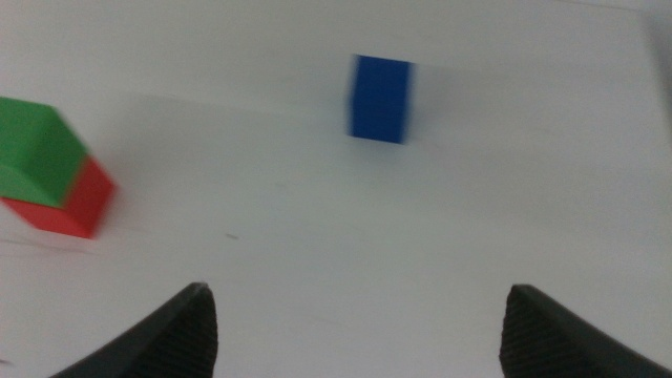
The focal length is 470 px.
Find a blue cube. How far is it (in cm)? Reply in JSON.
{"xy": [379, 100], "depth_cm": 38.8}
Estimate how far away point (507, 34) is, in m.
0.505
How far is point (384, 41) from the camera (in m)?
0.498
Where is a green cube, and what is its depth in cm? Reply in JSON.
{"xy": [43, 151], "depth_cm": 31.0}
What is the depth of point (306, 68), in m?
0.477
